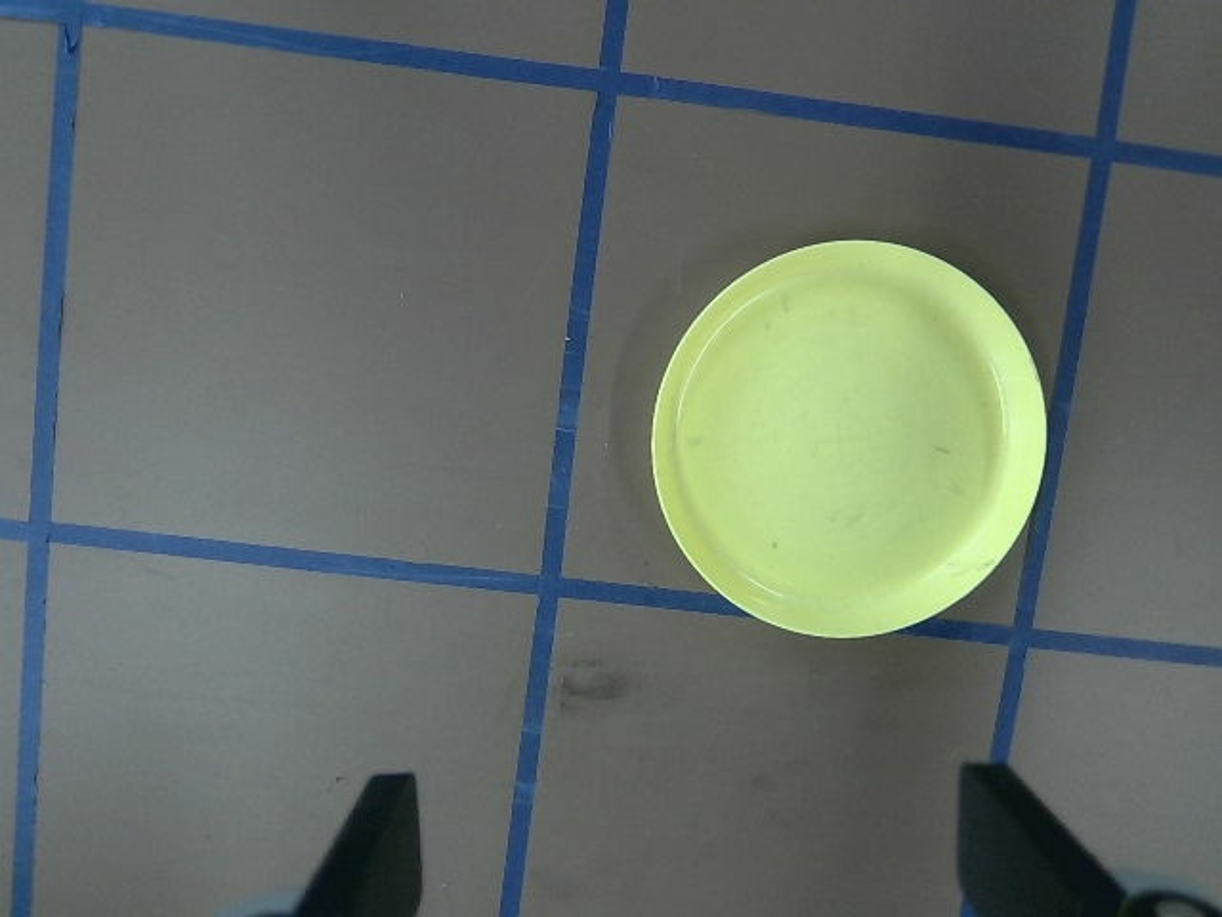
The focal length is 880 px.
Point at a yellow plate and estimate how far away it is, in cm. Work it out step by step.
Position in the image: (850, 409)
Edges: (707, 579), (990, 296)
Size in pixels = √((990 − 707)² + (579 − 296)²) = 400 px
Real size ≈ 18.6 cm
Depth = focal length × real size / size in pixels = 880 × 18.6 / 400 = 40.9 cm
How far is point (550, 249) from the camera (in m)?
0.414
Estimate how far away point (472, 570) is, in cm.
43.1
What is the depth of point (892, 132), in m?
0.412
